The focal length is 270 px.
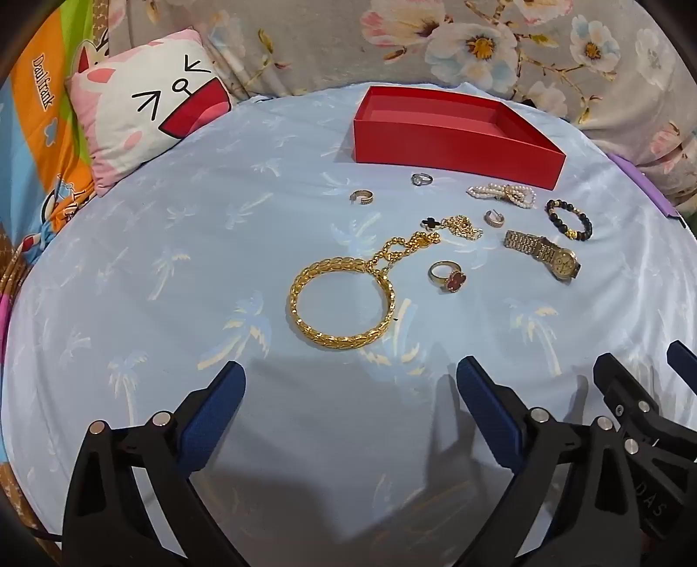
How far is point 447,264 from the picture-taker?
164mm

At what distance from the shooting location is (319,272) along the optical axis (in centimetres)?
16.6

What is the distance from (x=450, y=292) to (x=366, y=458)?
10.2 centimetres

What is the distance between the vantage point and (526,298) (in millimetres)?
143

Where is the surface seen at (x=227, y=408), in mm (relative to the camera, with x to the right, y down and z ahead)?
(-50, 51, 94)

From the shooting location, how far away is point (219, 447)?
9.9 cm

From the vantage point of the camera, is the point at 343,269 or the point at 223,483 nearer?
the point at 223,483

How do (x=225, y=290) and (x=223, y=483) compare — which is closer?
(x=223, y=483)

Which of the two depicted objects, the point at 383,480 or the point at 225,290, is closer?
the point at 383,480

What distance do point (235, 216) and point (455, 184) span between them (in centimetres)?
20.6

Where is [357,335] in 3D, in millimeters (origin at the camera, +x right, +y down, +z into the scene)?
(4, 27, 137)

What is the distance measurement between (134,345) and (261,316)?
96 mm

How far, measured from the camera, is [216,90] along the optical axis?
1.368 feet

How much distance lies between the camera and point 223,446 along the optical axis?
0.325 feet

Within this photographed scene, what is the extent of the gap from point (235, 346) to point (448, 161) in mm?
256

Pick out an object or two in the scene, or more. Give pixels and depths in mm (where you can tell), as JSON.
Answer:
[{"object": "gold chain", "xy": [409, 246]}, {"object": "cartoon cat pillow", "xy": [147, 117], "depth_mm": 323}, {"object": "gold watch", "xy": [544, 253], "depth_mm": 162}, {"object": "red clover ring", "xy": [448, 277]}, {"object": "black bead bracelet", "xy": [569, 219]}, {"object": "pale blue palm-print cloth", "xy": [174, 305], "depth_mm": 154}]

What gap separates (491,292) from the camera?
14.8 centimetres

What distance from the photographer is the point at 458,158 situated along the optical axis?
24.0 centimetres
